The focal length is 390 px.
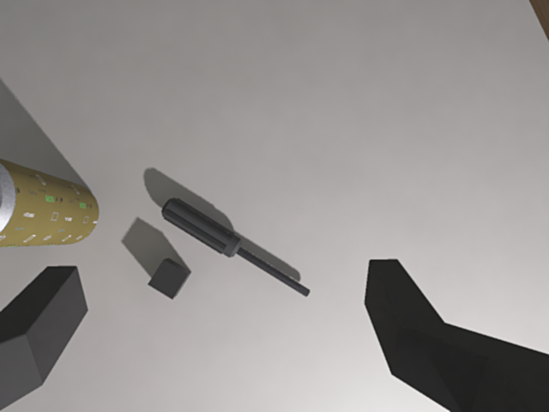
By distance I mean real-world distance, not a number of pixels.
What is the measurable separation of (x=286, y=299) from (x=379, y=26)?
274mm

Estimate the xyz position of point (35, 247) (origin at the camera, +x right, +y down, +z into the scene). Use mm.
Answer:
(-204, 36, 331)

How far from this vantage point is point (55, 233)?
270 mm

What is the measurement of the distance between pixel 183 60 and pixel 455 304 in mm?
337

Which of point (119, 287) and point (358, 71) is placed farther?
point (358, 71)

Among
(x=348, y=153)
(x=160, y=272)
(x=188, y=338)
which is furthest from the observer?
(x=348, y=153)

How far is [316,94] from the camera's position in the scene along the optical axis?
1.194 feet

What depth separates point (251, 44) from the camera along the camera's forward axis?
0.36 m

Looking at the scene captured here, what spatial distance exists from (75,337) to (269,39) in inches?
12.46

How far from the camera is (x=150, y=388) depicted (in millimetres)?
330

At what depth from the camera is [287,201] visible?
1.160 ft

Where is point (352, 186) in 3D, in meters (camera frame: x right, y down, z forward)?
(0.073, -0.018, 0.360)

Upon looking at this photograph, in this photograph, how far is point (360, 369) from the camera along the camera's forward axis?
1.138 feet

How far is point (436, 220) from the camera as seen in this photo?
36.4 centimetres

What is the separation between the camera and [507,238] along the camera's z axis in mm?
369

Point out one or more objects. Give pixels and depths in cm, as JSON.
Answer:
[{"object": "cube", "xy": [169, 278], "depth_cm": 31.6}, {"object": "can", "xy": [43, 209], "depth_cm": 24.0}, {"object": "screwdriver", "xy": [219, 238], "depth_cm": 32.6}]

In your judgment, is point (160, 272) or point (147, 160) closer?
point (160, 272)

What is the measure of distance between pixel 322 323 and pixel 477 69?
286 mm
